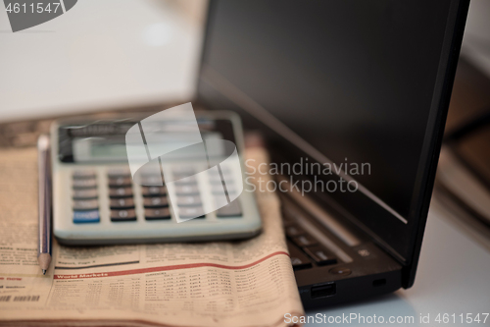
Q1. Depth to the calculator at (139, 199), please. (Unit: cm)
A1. The camera is 37.0 centimetres from the calculator at (139, 199).

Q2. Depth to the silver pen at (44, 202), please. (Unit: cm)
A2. The camera is 36.5 centimetres from the silver pen at (44, 202).

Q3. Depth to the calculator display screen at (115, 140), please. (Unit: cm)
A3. The camera is 40.0 centimetres from the calculator display screen at (115, 140).

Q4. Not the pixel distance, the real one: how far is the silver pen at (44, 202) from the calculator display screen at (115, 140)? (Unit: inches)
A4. Estimated: 2.3 inches.

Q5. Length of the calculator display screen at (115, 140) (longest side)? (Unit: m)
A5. It's about 0.102 metres long.

